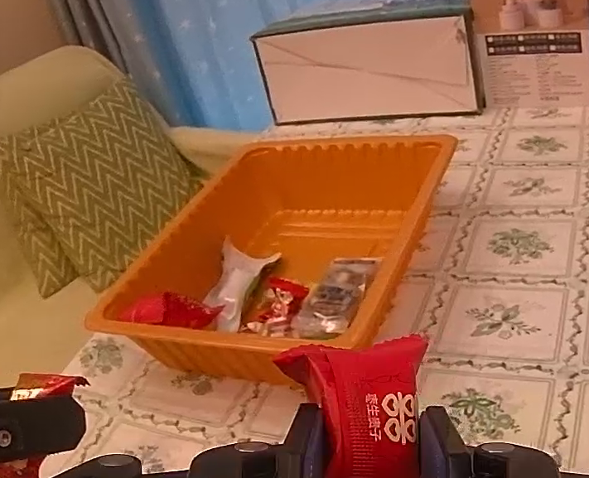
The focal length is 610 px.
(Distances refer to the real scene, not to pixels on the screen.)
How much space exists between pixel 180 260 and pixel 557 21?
469 mm

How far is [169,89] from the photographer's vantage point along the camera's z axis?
1567 mm

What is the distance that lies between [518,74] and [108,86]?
43.86 inches

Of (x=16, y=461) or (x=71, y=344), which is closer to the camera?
(x=16, y=461)

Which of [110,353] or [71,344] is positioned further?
[71,344]

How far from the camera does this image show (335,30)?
0.709m

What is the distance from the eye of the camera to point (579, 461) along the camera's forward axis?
293mm

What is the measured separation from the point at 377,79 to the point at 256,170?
0.714 ft

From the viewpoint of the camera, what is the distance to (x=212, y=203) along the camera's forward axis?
0.547m

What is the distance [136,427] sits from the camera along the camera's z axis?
1.367ft

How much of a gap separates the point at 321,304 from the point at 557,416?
0.597 feet

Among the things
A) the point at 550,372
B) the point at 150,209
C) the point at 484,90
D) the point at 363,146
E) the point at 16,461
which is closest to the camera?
the point at 16,461

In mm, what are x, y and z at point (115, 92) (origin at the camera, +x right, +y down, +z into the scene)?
(-424, -343, 1390)

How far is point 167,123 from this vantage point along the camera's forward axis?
1.615 metres

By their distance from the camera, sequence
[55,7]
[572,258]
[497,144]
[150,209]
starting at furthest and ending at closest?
1. [55,7]
2. [150,209]
3. [497,144]
4. [572,258]

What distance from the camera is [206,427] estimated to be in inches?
15.66

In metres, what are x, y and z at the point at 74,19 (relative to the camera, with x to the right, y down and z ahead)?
(-0.630, -0.618, 1.603)

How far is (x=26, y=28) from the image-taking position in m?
1.573

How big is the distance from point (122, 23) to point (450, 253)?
129.3 cm

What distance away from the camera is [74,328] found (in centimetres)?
116.9

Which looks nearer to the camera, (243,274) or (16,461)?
(16,461)

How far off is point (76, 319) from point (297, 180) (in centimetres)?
77.9

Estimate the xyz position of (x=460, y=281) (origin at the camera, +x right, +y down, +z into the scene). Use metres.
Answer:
(0.124, 0.031, 0.453)
